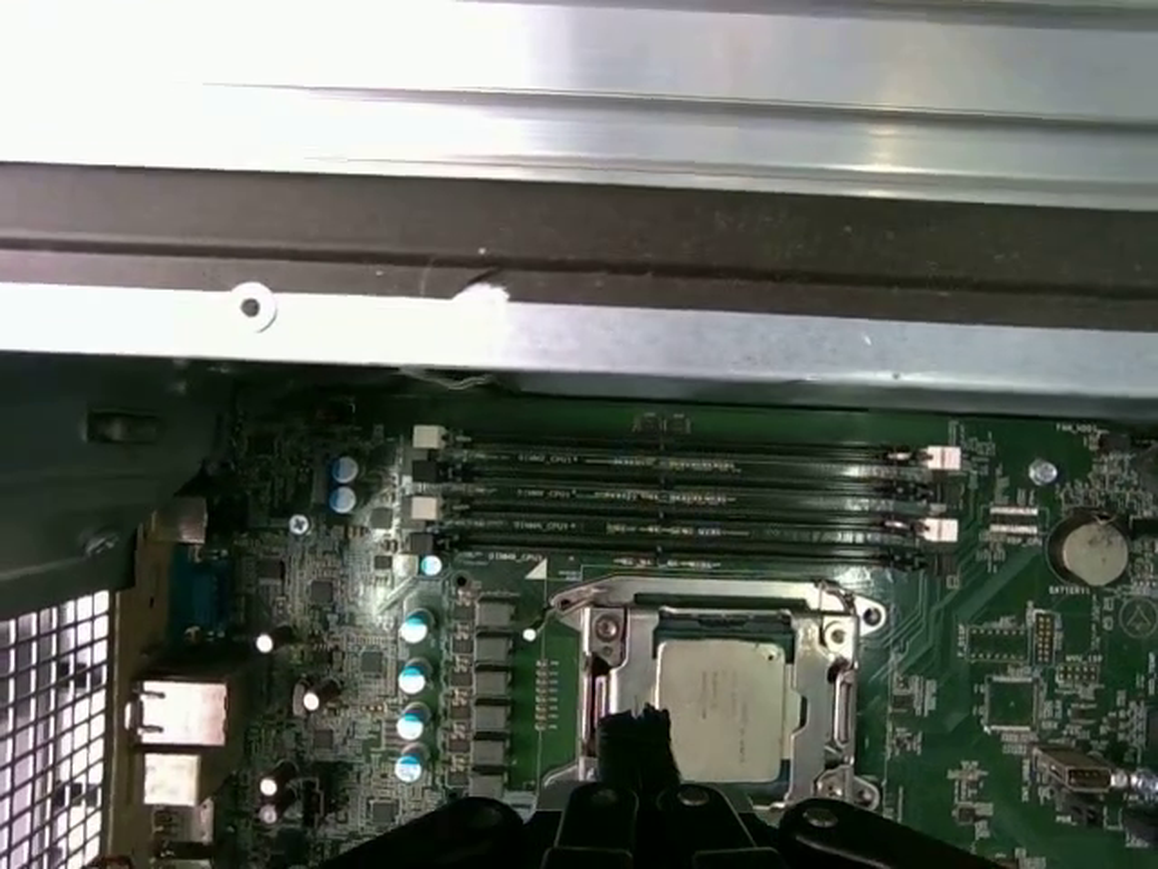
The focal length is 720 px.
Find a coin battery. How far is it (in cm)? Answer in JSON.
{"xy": [1090, 547], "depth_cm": 21.6}
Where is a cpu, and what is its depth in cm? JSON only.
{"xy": [721, 697], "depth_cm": 21.2}
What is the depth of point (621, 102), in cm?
25.0
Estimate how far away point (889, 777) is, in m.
0.22
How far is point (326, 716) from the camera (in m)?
0.22
